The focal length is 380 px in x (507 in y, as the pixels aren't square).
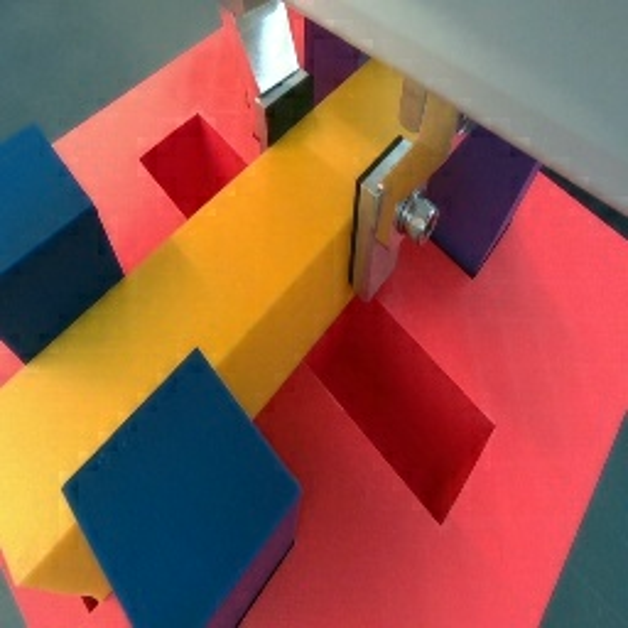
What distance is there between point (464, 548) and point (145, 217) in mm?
149

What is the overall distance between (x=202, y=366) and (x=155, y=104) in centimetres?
14.0

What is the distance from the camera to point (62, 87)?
26.2 centimetres

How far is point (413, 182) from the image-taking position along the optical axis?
0.357 feet

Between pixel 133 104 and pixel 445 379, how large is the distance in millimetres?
170

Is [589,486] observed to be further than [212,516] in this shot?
Yes

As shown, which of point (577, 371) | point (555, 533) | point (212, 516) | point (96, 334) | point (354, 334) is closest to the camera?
point (212, 516)

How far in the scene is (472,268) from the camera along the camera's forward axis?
152 millimetres

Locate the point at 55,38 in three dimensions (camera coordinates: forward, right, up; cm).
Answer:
(28.1, -18.7, 15.3)

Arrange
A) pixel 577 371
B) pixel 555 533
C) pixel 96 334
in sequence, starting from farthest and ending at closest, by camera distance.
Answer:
pixel 577 371
pixel 555 533
pixel 96 334

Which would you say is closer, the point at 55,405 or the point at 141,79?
the point at 55,405

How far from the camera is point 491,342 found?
14.4 cm

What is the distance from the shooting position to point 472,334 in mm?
145

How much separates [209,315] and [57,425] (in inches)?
1.57

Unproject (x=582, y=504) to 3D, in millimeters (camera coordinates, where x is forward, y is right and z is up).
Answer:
(123, 90, -46)

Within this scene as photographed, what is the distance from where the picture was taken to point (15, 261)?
0.276ft

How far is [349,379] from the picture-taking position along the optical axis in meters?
0.182

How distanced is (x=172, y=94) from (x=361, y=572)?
177mm

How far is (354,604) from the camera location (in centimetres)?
11.0

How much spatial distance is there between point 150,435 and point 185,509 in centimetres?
1.4

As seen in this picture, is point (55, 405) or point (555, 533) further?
point (555, 533)

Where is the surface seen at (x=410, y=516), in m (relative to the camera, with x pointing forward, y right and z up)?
(0.120, 0.033, -0.048)

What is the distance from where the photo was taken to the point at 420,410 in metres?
0.163
